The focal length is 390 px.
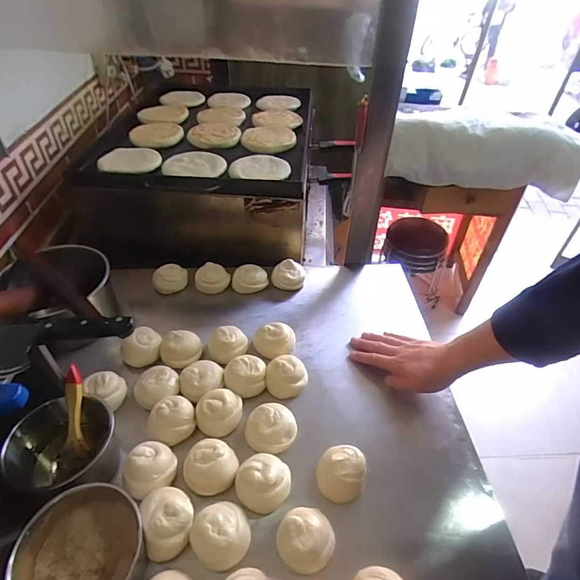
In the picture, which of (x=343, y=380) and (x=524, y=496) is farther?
(x=524, y=496)

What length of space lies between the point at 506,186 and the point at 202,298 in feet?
3.993

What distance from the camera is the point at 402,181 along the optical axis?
1534 mm

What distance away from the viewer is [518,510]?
4.205ft

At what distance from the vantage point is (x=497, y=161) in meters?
1.378

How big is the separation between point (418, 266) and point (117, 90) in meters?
1.453

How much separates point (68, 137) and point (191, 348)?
0.653 metres

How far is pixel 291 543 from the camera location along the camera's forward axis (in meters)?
0.450

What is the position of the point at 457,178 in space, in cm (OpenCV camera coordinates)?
(62.0, -41.4, 142.9)

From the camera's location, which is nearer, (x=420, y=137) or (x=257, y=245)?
(x=257, y=245)

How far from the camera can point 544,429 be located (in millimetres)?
1472

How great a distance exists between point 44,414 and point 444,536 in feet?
1.852

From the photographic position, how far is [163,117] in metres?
1.045

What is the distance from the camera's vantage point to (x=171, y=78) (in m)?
1.225

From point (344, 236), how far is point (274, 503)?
1.218 m

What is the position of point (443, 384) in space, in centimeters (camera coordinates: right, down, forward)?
(24.0, 14.7, 60.1)

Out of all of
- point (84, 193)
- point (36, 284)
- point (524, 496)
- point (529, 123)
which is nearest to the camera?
point (36, 284)

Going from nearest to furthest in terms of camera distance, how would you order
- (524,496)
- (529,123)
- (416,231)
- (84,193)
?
(84,193)
(524,496)
(529,123)
(416,231)

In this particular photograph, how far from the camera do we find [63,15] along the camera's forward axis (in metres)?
1.222

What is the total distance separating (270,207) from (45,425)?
542mm

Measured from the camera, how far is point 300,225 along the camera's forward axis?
84.8 centimetres

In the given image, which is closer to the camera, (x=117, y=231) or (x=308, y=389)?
(x=308, y=389)

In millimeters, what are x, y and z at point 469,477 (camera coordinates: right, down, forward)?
(260, 272, 558)
